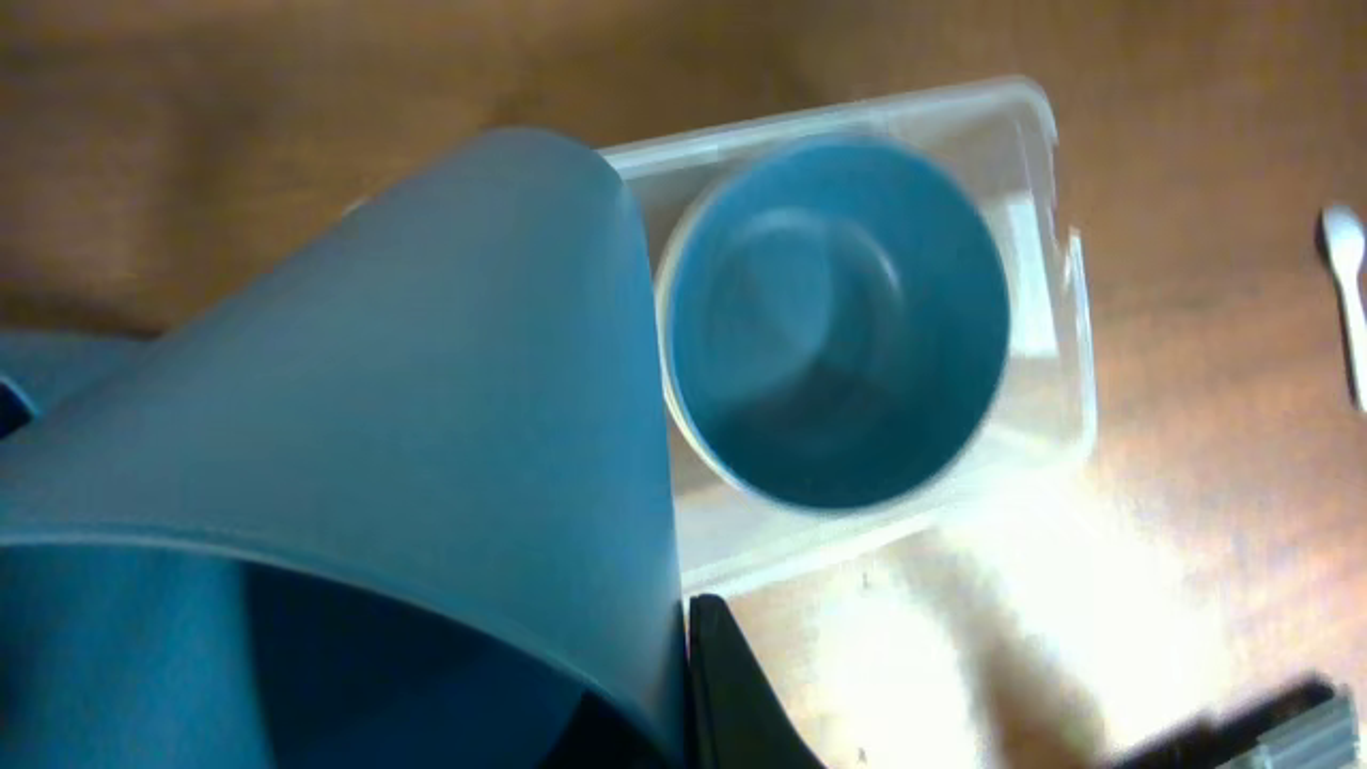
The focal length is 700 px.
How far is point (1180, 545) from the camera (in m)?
0.49
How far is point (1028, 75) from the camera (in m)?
0.43
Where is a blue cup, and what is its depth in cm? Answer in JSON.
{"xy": [838, 308], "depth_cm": 37.7}
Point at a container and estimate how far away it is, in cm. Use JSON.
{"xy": [979, 124], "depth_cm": 33.2}
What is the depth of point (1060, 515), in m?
0.46
